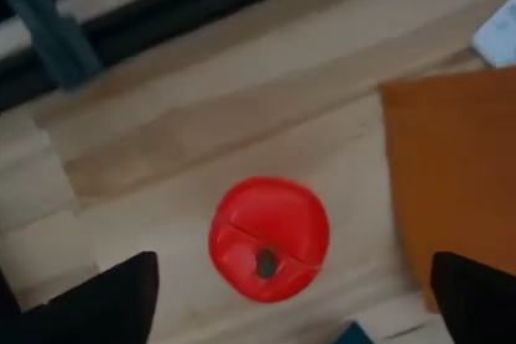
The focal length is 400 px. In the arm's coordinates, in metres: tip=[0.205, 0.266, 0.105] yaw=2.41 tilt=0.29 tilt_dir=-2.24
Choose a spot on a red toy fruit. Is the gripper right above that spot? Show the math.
Red toy fruit: at (271, 230)
Spot straight below the gripper: (288, 240)
Error right in the image ~ -0.007 m
Error up in the image ~ 0.003 m
Image right, in the arm's axes = (cos(yaw), sin(yaw)) = (cos(2.41), sin(2.41)) = (-0.744, 0.668)
Image up, in the arm's axes = (-sin(yaw), cos(yaw)) = (-0.668, -0.744)
Move = error right * image right + error up * image up = -0.007 * (-0.744, 0.668) + 0.003 * (-0.668, -0.744) = (0.003, -0.007) m
New position = tip + move = (0.205, 0.266) + (0.003, -0.007) = (0.208, 0.259) m
Distance to move = sqrt(0.003**2 + (-0.007)**2) = 0.008 m
Lined up (within 0.02 m)? 0.008 < 0.02, so yes
